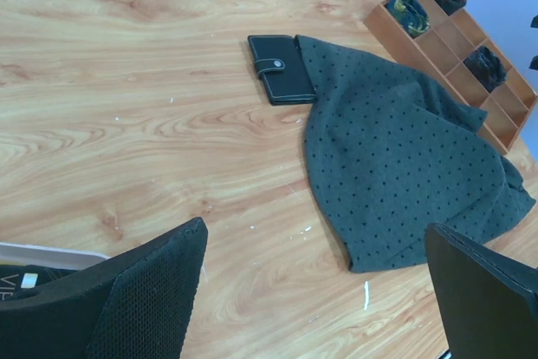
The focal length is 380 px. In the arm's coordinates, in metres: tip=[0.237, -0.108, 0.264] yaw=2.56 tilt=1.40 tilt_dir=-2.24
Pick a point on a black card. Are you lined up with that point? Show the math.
Black card: pixel (8, 283)
Going straight down, the gripper lands at: (190, 310)
Offset right in the picture ≈ -0.141 m
Offset up in the picture ≈ 0.004 m
Picture right, in the arm's axes = (cos(yaw), sin(yaw)) = (cos(2.56), sin(2.56)) = (-0.836, 0.549)
Picture up, in the arm's axes = (-sin(yaw), cos(yaw)) = (-0.549, -0.836)
Move = offset right · picture right + offset up · picture up = -0.141 · (-0.836, 0.549) + 0.004 · (-0.549, -0.836) = (0.116, -0.081) m
New position = tip + move = (0.237, -0.108) + (0.116, -0.081) = (0.353, -0.189) m
Distance to move = √(0.116² + (-0.081)²) = 0.141 m
Lined up (within 0.02 m)? 0.141 ≥ 0.02, so no
